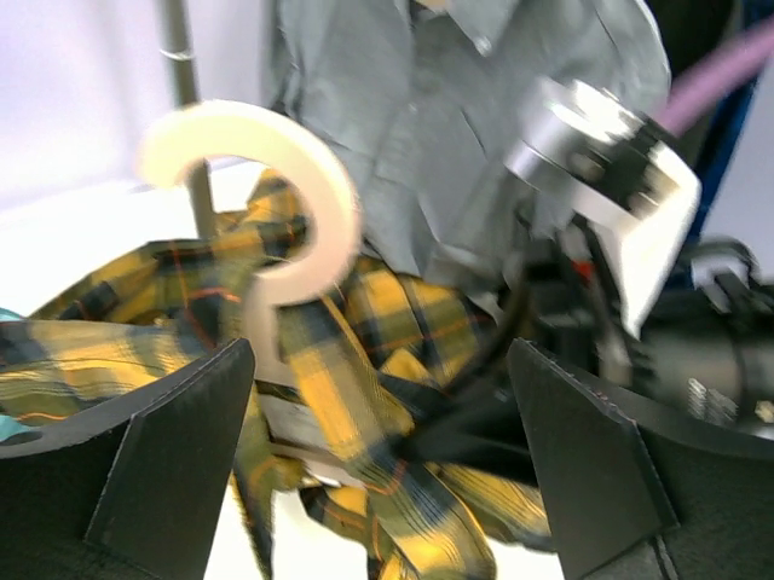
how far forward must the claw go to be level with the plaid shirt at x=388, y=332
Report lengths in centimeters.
Around 26.0 cm

